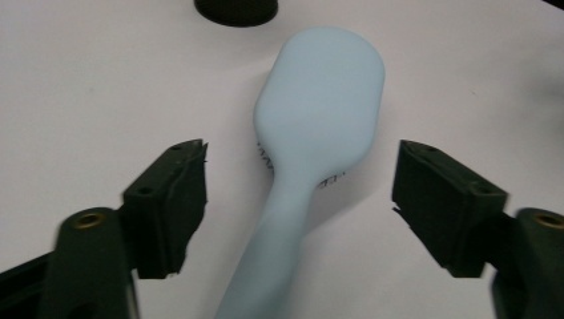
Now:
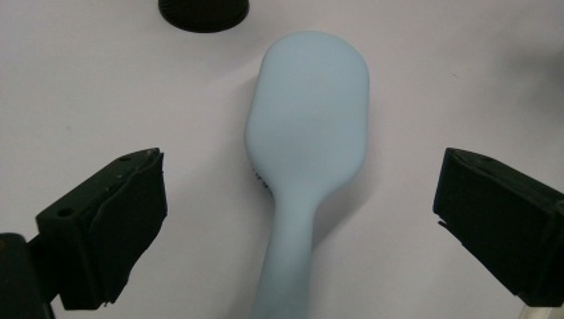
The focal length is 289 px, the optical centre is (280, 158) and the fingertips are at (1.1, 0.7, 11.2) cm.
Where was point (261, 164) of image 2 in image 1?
[267, 138]
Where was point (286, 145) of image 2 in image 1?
[294, 123]
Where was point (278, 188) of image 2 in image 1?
[280, 161]
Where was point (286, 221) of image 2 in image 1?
[283, 192]
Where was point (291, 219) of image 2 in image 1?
[290, 190]
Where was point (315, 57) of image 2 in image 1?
[333, 49]
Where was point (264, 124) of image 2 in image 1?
[274, 101]
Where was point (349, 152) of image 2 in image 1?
[355, 138]
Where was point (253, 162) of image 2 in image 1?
[259, 137]
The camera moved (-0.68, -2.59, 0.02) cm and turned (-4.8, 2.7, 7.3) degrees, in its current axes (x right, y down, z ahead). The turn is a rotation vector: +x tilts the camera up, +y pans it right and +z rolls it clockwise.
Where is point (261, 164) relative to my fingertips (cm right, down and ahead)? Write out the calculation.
Match in image 1: (267, 138)
Lens distortion: small
With the camera's turn undone = (267, 138) rotated by (4.8, -2.7, -7.3) degrees = (249, 116)
Parallax in y = 116 − 164 = -48 px
Pixels from centre = 116 − 158 = -42 px
Depth = (focal length × move down − pixels from centre × move ahead) / parallax = (289 × (-2.59) − (-42) × 0.02) / (-48) = (-748.51 − (-0.84)) / (-48) = -747.67 / (-48) = 15.6 cm
Right of the camera = (x − centre x) × depth / focal length = (261 − 280) × 15.6 / 289 = -1.0 cm
Down from the camera = (y − centre y) × depth / focal length = (164 − 158) × 15.6 / 289 = 0.3 cm
Offset = (right, down, depth) − fingertips = (-1.0, 0.3, 15.6) − (1.1, 0.7, 11.2) = (-2.1, -0.4, 4.4) cm
Between the fingers? no
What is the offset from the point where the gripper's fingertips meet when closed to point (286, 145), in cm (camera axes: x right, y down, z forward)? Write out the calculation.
Match in image 1: (294, 123)
Lens distortion: small
With the camera's turn undone = (294, 123) rotated by (4.8, -2.7, -7.3) degrees = (274, 98)
Parallax in y = 98 − 145 = -47 px
Pixels from centre = 98 − 158 = -60 px
Depth = (focal length × move down − pixels from centre × move ahead) / parallax = (289 × (-2.59) − (-60) × 0.02) / (-47) = (-748.51 − (-1.2)) / (-47) = -747.31 / (-47) = 15.9 cm
Right of the camera = (x − centre x) × depth / focal length = (286 − 280) × 15.9 / 289 = 0.3 cm
Down from the camera = (y − centre y) × depth / focal length = (145 − 158) × 15.9 / 289 = -0.7 cm
Offset = (right, down, depth) − fingertips = (0.3, -0.7, 15.9) − (1.1, 0.7, 11.2) = (-0.8, -1.4, 4.7) cm
Between the fingers? no
